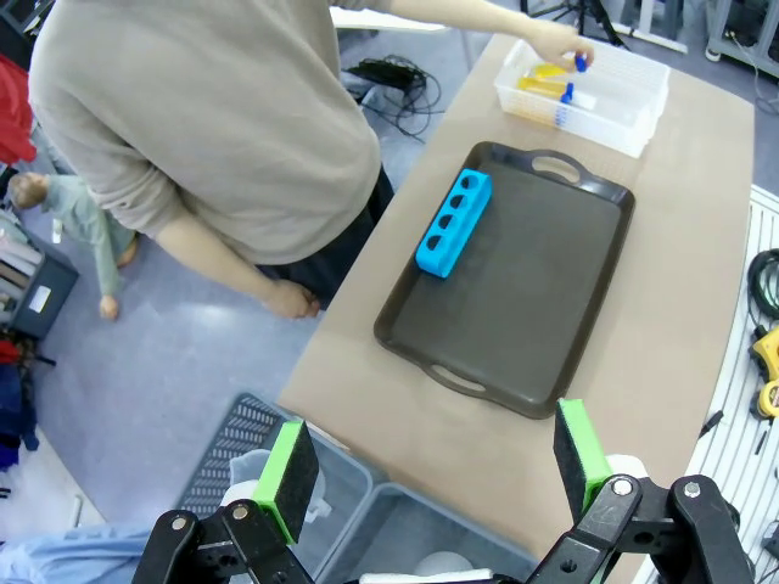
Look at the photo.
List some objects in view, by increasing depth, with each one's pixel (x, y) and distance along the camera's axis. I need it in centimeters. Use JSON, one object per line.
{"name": "yellow plastic object", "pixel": [766, 405], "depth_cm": 55.2}
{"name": "gray plastic basket", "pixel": [399, 527], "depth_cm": 55.5}
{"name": "yellow plastic object", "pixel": [766, 348], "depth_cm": 57.6}
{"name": "yellow tool", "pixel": [765, 351], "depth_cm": 57.6}
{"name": "gray plastic basket", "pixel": [251, 422], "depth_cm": 59.3}
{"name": "dark brown serving tray", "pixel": [514, 319], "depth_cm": 62.3}
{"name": "blue plastic block", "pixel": [437, 253], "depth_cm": 62.8}
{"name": "black cable", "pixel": [763, 270], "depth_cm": 65.0}
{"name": "clear plastic bin", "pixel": [629, 90], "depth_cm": 71.0}
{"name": "yellow plastic object", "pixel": [551, 89], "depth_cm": 72.2}
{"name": "yellow plastic object", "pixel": [543, 71], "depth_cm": 73.8}
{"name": "black cable", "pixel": [421, 91], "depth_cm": 200.4}
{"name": "gray plastic bin", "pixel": [50, 285], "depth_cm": 206.6}

